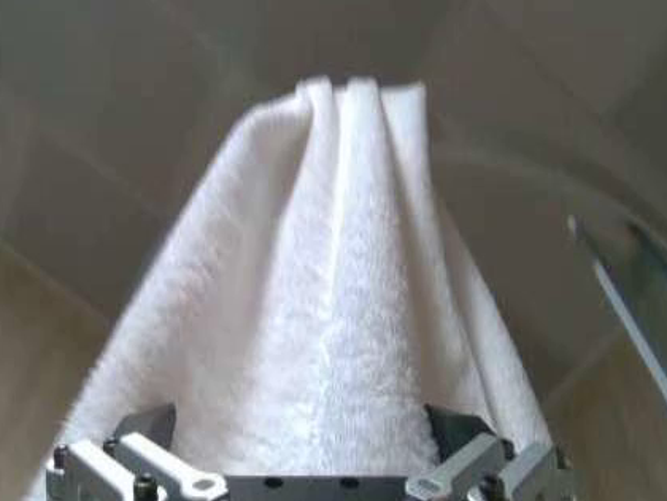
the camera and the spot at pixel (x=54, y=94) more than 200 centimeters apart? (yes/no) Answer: no
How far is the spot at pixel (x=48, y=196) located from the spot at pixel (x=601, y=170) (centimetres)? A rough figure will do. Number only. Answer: 105
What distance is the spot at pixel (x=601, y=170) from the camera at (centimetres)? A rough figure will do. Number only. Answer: 63
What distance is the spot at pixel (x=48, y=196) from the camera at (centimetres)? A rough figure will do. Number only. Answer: 109
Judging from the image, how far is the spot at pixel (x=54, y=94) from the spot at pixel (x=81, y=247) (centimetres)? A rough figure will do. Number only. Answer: 27
